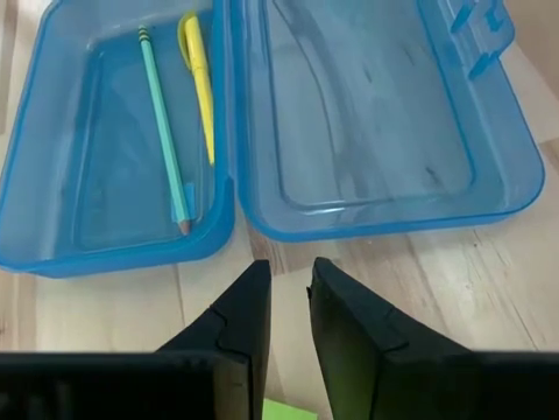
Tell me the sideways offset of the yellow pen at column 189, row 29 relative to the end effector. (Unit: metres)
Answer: left by 0.054 m
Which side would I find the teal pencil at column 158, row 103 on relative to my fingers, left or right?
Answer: left
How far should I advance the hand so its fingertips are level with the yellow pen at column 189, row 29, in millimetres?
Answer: about 196 mm
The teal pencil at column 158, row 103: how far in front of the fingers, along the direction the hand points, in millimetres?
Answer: about 168 mm
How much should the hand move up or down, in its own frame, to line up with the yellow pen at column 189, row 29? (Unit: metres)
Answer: up by 0.083 m
